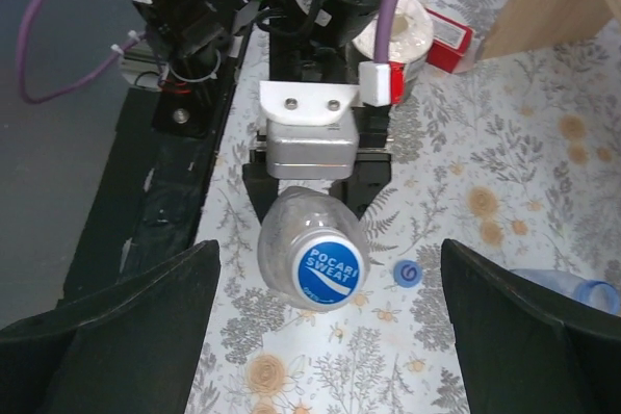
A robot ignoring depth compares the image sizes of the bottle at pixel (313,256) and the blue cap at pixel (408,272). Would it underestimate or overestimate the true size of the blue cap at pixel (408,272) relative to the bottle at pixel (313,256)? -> underestimate
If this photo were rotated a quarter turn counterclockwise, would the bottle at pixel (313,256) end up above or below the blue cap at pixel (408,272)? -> below
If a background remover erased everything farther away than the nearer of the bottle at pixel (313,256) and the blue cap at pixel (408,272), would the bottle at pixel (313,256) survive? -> yes
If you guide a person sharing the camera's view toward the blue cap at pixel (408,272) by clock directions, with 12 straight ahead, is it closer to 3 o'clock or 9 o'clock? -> 3 o'clock
